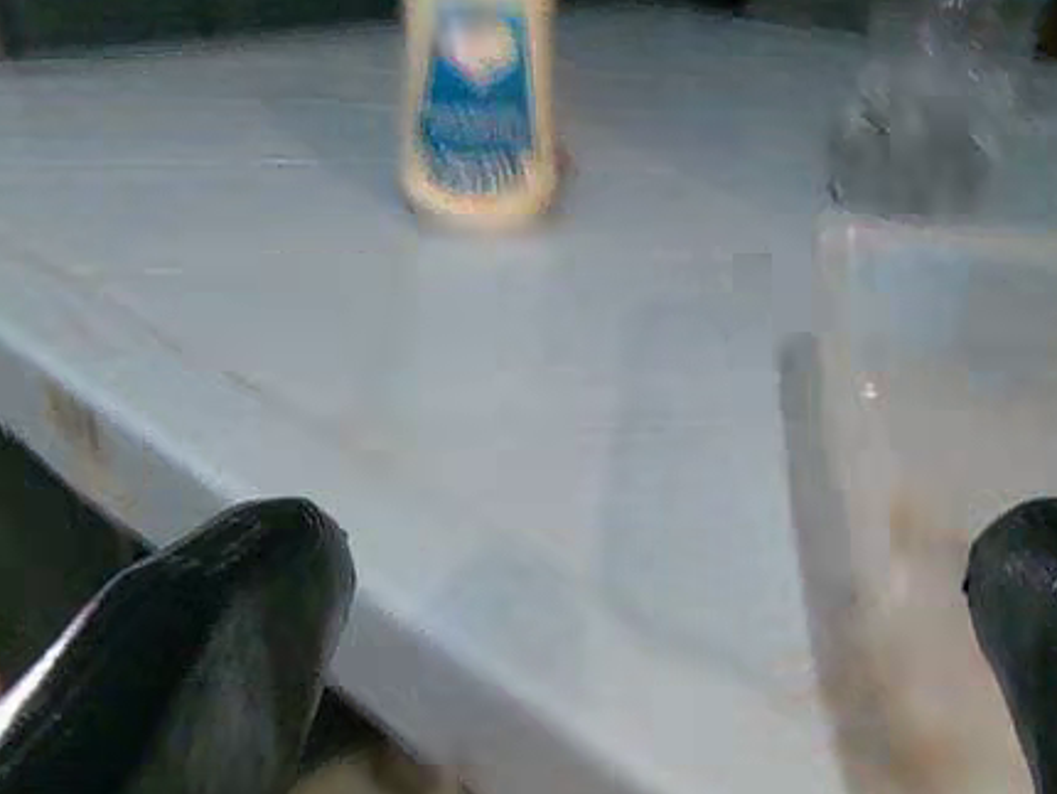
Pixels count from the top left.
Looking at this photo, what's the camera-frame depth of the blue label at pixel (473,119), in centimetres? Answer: around 34.6 centimetres
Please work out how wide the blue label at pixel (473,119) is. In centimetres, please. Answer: around 3.8 centimetres
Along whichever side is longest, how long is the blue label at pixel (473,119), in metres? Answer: around 0.066 metres
